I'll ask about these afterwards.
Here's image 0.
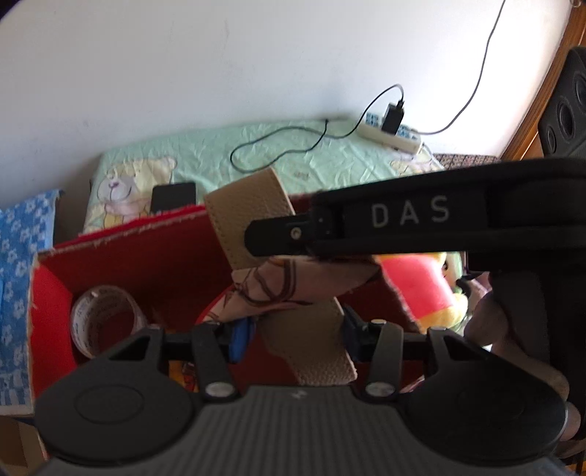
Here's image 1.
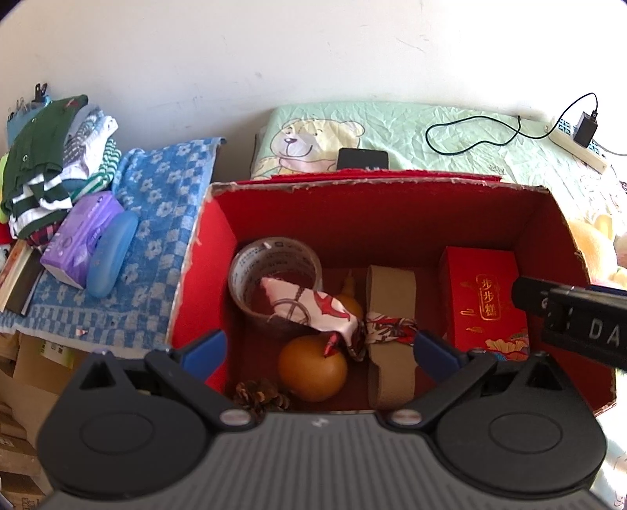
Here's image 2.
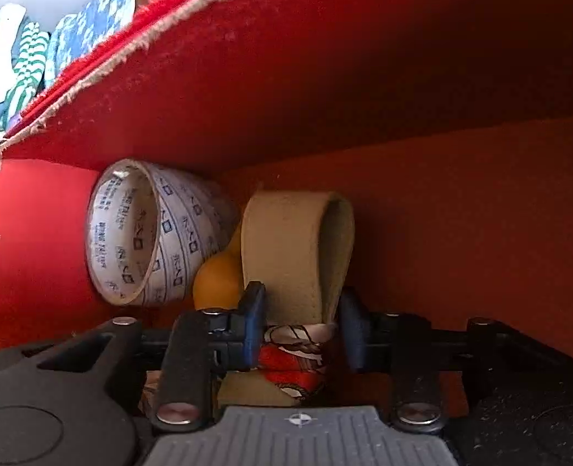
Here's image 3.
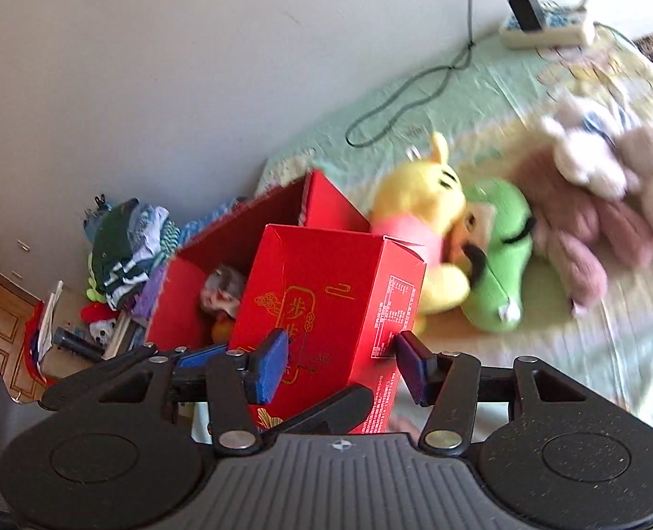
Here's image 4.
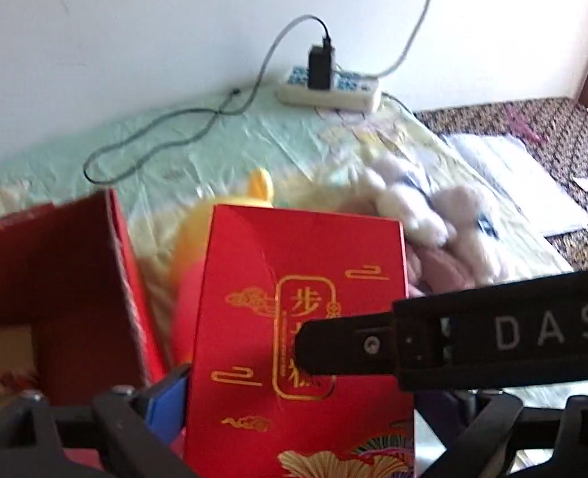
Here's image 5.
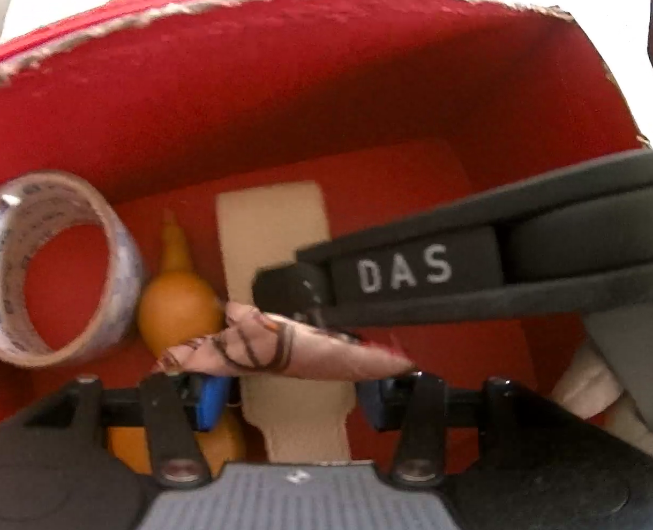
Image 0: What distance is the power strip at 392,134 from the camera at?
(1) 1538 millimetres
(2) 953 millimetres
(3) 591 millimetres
3

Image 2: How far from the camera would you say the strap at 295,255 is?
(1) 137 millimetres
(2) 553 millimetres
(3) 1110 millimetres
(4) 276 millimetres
1

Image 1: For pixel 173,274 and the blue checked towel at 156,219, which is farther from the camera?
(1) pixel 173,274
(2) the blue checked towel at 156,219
2

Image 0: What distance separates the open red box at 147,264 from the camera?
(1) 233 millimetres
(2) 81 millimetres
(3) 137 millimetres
1

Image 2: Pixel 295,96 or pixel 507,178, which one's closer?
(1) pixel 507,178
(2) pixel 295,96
2

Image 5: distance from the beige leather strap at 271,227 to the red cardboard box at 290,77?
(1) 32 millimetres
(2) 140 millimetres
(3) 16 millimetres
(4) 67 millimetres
4

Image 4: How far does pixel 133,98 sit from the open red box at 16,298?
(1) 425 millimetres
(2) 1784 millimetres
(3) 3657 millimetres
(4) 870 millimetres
1

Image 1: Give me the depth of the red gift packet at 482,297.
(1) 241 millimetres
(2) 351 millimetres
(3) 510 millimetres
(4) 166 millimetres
1

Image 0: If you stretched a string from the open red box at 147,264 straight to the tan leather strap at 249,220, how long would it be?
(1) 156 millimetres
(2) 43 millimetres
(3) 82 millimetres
1

